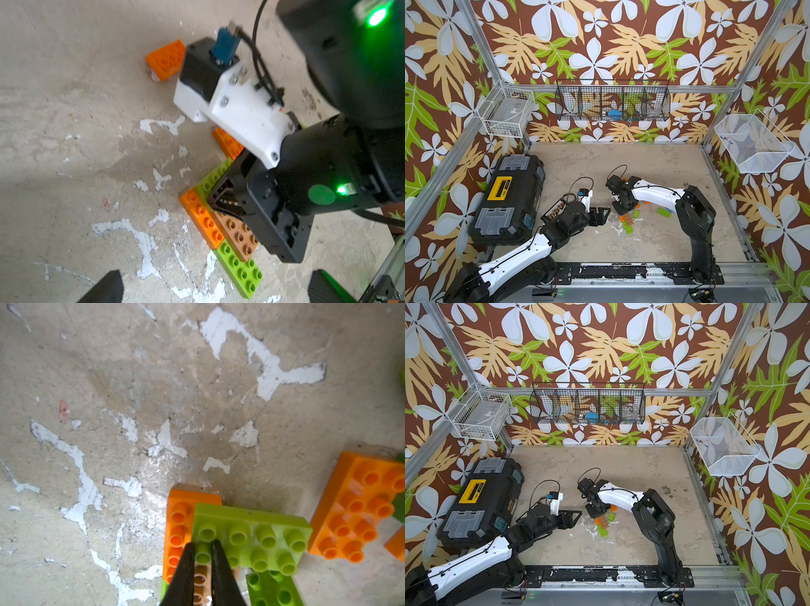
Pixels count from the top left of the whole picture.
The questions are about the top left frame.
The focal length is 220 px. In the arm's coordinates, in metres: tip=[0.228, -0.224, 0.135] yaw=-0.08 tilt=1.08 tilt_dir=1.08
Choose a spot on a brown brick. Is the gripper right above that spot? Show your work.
Brown brick: at (236, 233)
Where the gripper would land: (127, 281)
Offset right in the image ≈ 0.102 m
Offset up in the image ≈ 0.042 m
Image right, in the arm's axes = (cos(yaw), sin(yaw)) = (cos(-0.08), sin(-0.08)) = (0.997, -0.080)
Image up, in the arm's axes = (-sin(yaw), cos(yaw)) = (0.080, 0.997)
Move = offset right × image right + offset up × image up = 0.102 × (0.997, -0.080) + 0.042 × (0.080, 0.997) = (0.105, 0.034) m
Goal = tip + move = (0.228, -0.224) + (0.105, 0.034) = (0.333, -0.190) m
Distance to move = √(0.105² + 0.034²) = 0.110 m
Lined up (within 0.02 m)? 0.110 ≥ 0.02, so no
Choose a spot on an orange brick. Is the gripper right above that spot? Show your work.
Orange brick: at (203, 219)
Where the gripper would land: (127, 281)
Offset right in the image ≈ 0.066 m
Offset up in the image ≈ 0.054 m
Image right, in the arm's axes = (cos(yaw), sin(yaw)) = (cos(-0.08), sin(-0.08)) = (0.997, -0.080)
Image up, in the arm's axes = (-sin(yaw), cos(yaw)) = (0.080, 0.997)
Move = offset right × image right + offset up × image up = 0.066 × (0.997, -0.080) + 0.054 × (0.080, 0.997) = (0.070, 0.049) m
Goal = tip + move = (0.228, -0.224) + (0.070, 0.049) = (0.298, -0.175) m
Distance to move = √(0.070² + 0.049²) = 0.085 m
Lined up (within 0.02 m)? 0.085 ≥ 0.02, so no
